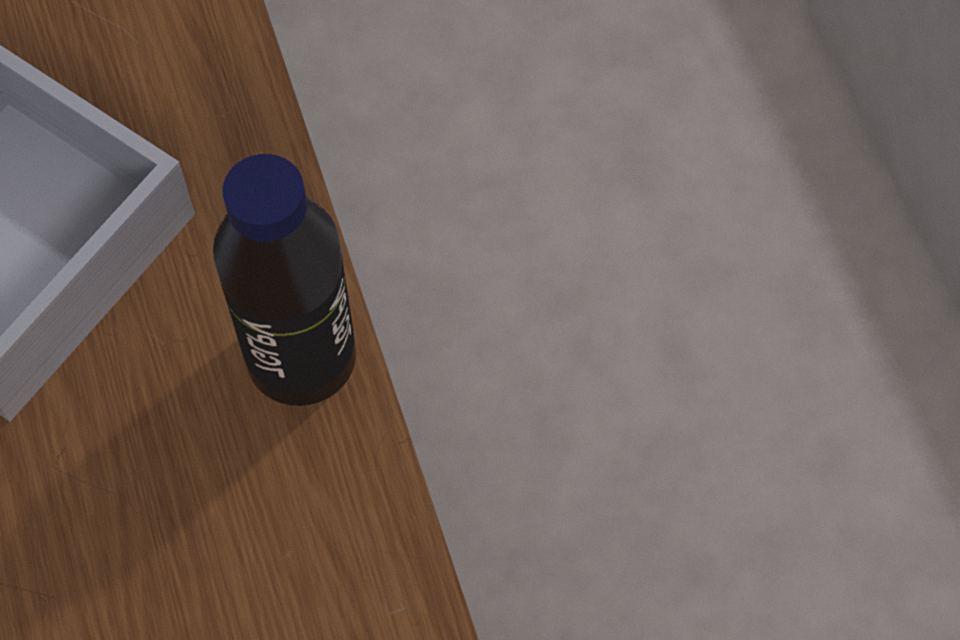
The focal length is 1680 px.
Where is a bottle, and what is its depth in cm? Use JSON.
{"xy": [284, 283], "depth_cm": 64.3}
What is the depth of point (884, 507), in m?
1.65
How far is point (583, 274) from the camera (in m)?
1.75
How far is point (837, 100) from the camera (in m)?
1.84
